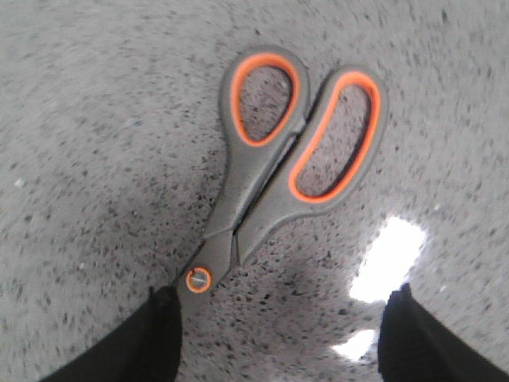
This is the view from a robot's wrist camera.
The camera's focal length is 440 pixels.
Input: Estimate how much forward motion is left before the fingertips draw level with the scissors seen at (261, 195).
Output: Moving straight along its axis, the tool tip reaches the level of the scissors seen at (261, 195) after 8.6 centimeters.
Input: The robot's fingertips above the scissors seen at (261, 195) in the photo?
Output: No.
